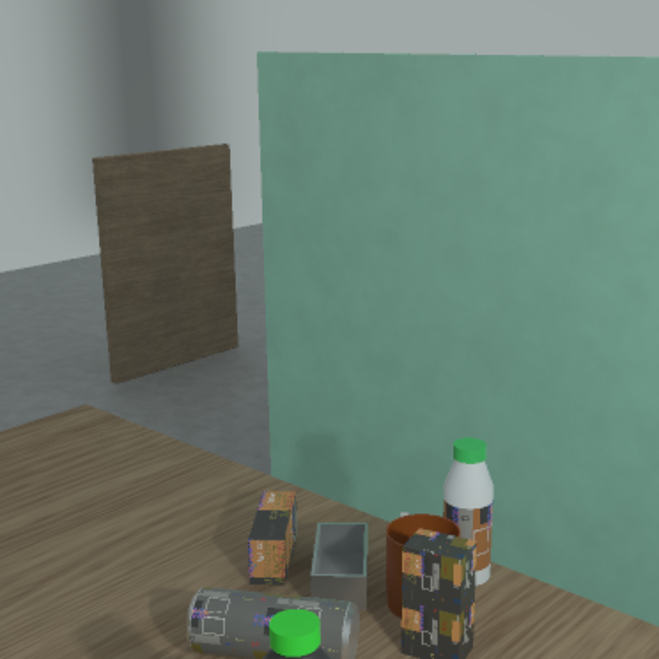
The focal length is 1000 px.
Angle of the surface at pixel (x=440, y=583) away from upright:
0 deg
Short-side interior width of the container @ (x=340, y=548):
43 mm
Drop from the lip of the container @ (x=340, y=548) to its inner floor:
31 mm
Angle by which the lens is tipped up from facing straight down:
74 deg
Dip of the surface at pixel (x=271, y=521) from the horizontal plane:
0 deg
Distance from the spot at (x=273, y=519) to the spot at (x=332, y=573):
75 mm
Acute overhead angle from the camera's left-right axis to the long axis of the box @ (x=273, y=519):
86 deg
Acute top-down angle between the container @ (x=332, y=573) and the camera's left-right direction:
87 deg
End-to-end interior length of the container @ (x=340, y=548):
95 mm
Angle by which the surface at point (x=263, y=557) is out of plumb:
0 deg
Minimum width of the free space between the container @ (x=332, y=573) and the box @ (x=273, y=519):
25 mm
